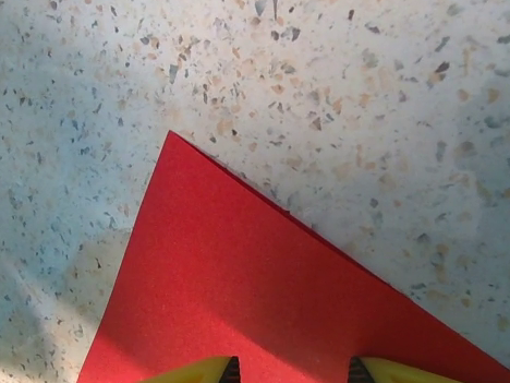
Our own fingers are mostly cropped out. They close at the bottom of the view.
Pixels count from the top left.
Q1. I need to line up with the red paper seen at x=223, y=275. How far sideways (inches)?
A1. 0.7 in left

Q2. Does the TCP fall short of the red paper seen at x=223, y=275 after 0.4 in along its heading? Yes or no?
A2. Yes

